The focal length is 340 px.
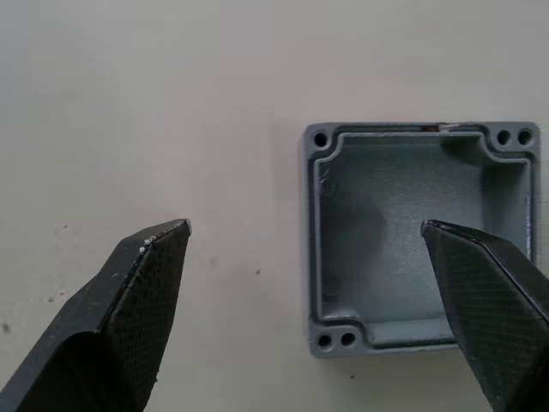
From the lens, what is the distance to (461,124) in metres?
0.109

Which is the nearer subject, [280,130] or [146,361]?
[146,361]

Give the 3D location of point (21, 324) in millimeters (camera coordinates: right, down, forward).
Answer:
(-90, 42, 118)

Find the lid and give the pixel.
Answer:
(420, 236)

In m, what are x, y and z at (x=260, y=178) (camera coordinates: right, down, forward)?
(-0.005, -0.009, 0.119)

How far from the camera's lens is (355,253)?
11.8cm

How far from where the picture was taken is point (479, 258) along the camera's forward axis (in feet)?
0.236

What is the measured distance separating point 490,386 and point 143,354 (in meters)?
0.070

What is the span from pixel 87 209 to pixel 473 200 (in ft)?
0.451

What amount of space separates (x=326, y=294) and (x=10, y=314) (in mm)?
111

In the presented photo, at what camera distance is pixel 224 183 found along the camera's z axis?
0.119m

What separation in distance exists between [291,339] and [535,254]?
8.7cm

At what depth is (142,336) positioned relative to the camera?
0.066 meters

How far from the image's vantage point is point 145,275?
0.223 feet

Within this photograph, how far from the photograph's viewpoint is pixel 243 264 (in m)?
0.118

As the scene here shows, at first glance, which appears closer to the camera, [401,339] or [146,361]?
[146,361]

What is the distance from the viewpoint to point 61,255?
4.61 inches
